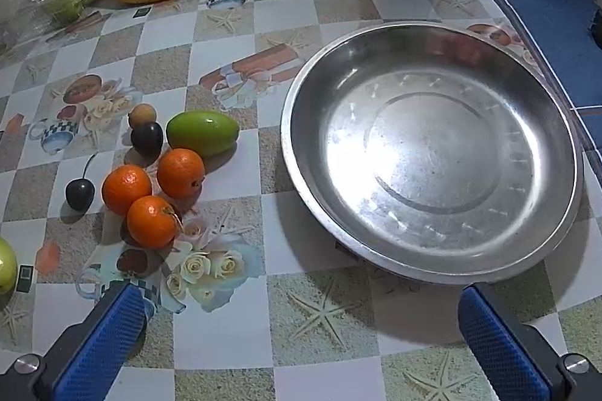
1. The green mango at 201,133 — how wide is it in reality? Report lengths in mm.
38 millimeters.
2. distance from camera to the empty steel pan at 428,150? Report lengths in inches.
11.1 inches.
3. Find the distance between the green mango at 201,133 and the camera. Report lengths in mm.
275 millimeters.
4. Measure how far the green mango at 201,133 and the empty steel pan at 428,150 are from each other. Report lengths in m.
0.177 meters.
